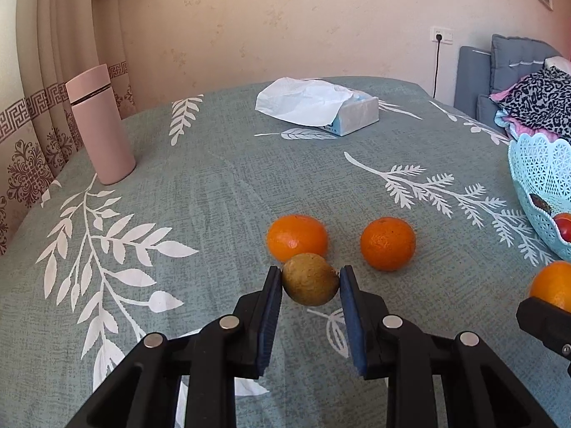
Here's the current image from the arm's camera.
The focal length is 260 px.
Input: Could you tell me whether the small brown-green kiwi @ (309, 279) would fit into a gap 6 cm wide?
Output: yes
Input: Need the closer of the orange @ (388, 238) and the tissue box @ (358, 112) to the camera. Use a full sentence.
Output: Of the orange @ (388, 238) and the tissue box @ (358, 112), the lower depth value goes to the orange.
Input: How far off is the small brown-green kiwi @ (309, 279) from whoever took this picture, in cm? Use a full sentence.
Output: The camera sees the small brown-green kiwi @ (309, 279) at a depth of 11.3 cm.
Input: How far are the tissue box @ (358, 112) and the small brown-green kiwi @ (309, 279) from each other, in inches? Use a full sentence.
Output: The small brown-green kiwi @ (309, 279) lies at a distance from the tissue box @ (358, 112) of about 11.0 in.
